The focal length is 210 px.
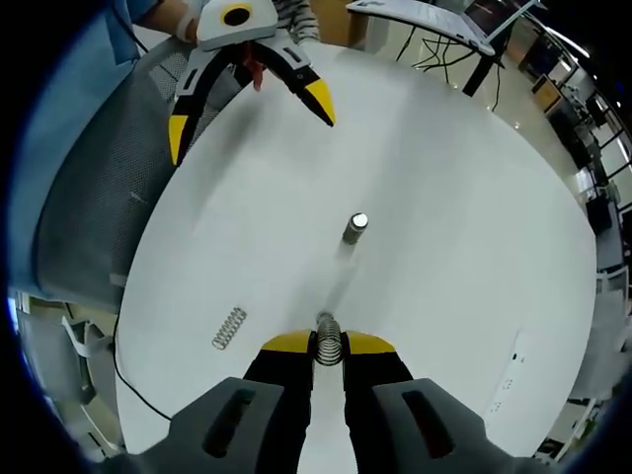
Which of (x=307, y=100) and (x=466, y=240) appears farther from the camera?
(x=466, y=240)

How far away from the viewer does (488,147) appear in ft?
0.865

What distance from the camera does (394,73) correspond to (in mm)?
298

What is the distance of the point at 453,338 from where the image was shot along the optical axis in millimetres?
194

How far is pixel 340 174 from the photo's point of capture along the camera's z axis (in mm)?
236

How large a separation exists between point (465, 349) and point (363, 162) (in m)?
0.268

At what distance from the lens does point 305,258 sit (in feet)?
0.698

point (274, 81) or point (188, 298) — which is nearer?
point (188, 298)

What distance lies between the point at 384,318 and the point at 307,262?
9.9 centimetres

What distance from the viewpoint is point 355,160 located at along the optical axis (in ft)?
0.791

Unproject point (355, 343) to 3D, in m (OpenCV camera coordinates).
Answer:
(0.015, 0.050, 0.093)

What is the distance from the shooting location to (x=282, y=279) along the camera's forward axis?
20.7 cm

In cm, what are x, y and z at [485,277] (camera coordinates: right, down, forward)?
(21.0, 4.8, 21.1)

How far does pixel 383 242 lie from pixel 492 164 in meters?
0.263

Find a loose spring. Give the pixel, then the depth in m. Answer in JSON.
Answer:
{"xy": [229, 326], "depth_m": 0.193}

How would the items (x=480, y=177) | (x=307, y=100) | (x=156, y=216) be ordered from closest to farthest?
1. (x=307, y=100)
2. (x=156, y=216)
3. (x=480, y=177)

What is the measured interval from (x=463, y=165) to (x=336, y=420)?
0.379 metres

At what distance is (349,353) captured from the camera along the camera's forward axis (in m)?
0.085
